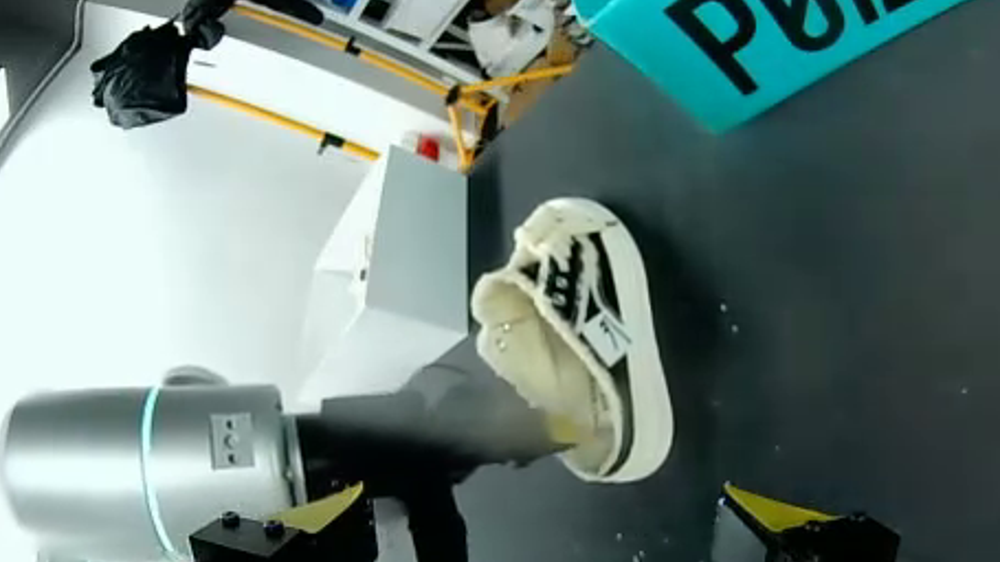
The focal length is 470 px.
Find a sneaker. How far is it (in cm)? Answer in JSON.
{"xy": [561, 312], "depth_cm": 30.6}
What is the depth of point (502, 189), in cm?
60.5
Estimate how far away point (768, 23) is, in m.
0.23
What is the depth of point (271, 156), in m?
1.72
